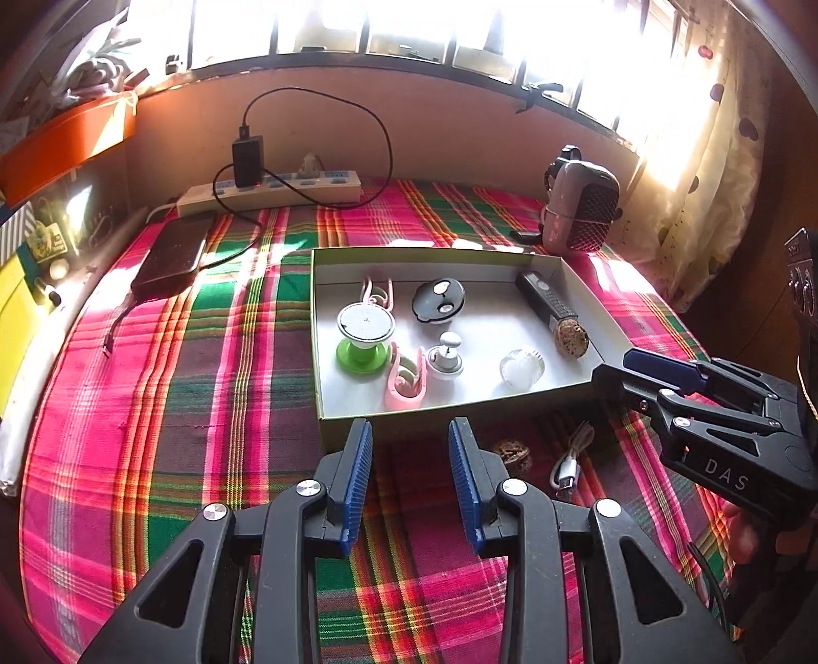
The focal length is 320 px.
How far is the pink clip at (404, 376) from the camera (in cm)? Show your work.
Physical span: about 2.2 cm
Endpoints: (388, 375), (426, 379)
Span in the image = sqrt((426 - 388)^2 + (379 - 375)^2) = 38 px
Depth = focal length * physical span / span in the image = 320 * 2.2 / 38 = 18.5 cm
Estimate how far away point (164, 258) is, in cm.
23.5
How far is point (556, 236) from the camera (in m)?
0.348
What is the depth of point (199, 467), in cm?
13.7
